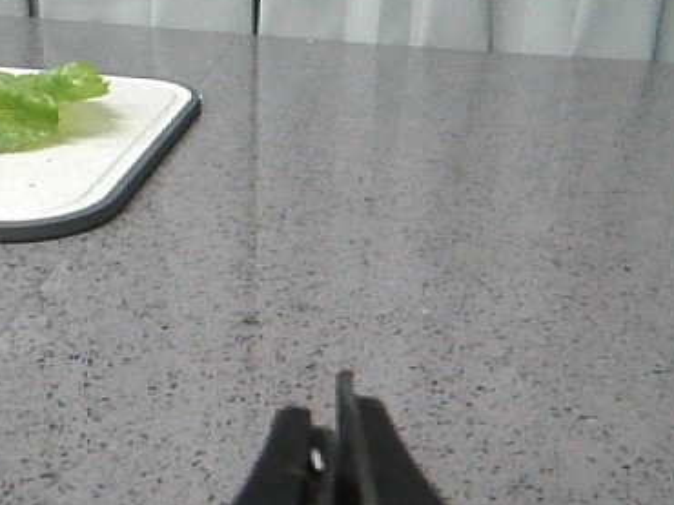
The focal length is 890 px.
Input: How far to go forward till I'm level with the lettuce in inches? Roughly is fine.
Output: 14
Input: Determine the left-right offset of the lettuce from the fingertips. Answer in inches. Roughly is fine. Count right as positive.
Output: -7
